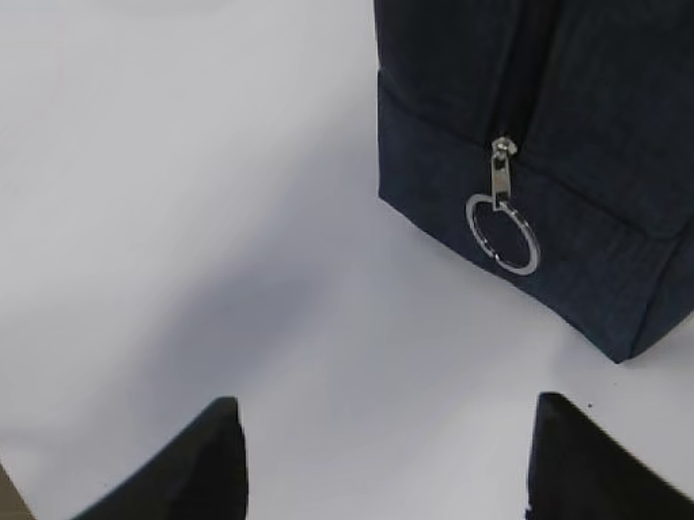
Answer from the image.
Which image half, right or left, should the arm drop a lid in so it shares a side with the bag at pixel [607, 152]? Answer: Right
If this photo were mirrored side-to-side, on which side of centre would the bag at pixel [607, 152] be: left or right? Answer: Left
